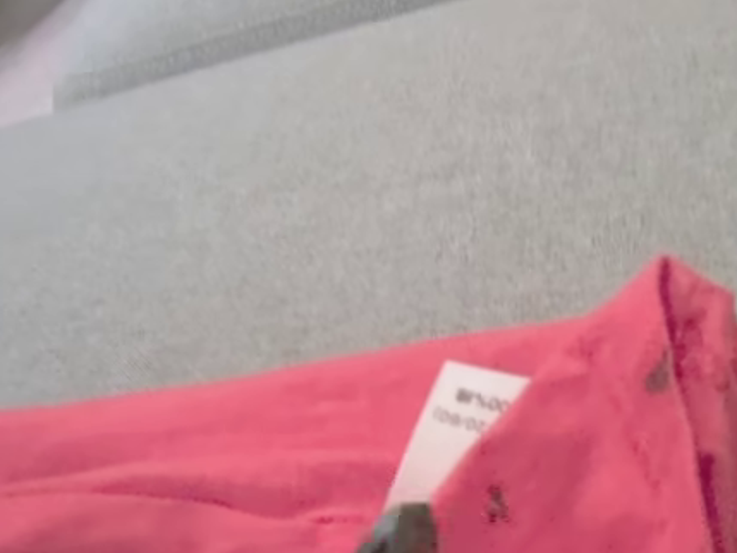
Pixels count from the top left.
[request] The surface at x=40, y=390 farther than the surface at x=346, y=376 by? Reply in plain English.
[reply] Subtracting the depth of the surface at x=346, y=376 from that of the surface at x=40, y=390 gives 83 millimetres.
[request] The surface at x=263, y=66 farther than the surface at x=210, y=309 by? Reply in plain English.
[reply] Subtracting the depth of the surface at x=210, y=309 from that of the surface at x=263, y=66 gives 148 millimetres.
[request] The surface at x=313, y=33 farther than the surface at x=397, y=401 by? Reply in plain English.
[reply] Subtracting the depth of the surface at x=397, y=401 from that of the surface at x=313, y=33 gives 440 millimetres.
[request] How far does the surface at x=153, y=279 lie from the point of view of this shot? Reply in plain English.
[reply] The distance between the lens and the surface at x=153, y=279 is 275 millimetres.
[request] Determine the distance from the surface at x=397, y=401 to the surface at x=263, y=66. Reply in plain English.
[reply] A straight line from the surface at x=397, y=401 to the surface at x=263, y=66 would be 265 millimetres long.
